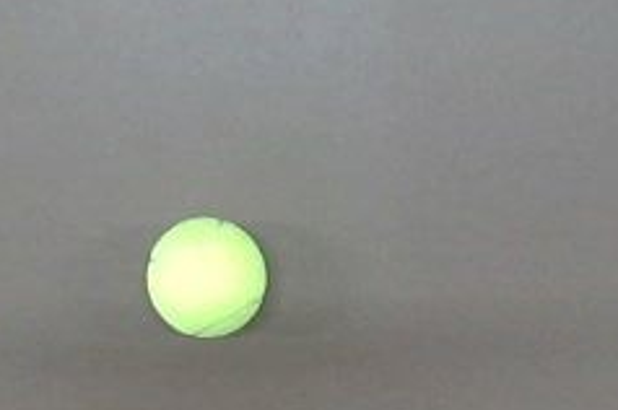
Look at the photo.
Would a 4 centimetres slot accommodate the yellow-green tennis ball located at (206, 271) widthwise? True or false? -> false
